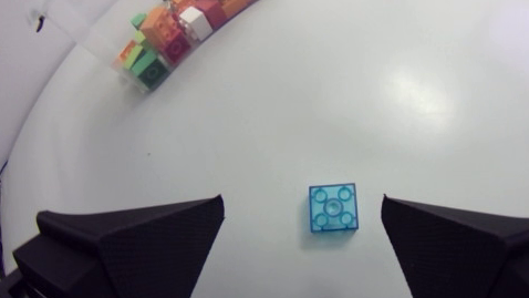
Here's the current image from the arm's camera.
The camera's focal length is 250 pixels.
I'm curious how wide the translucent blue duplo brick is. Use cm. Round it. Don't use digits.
Three centimetres

